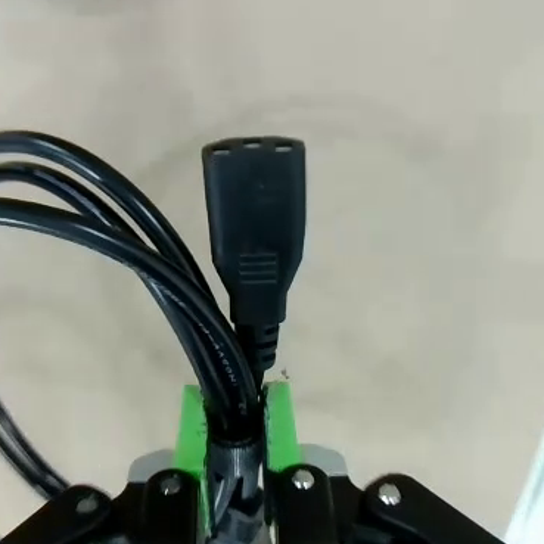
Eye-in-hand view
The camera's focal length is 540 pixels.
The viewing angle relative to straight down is 17°.
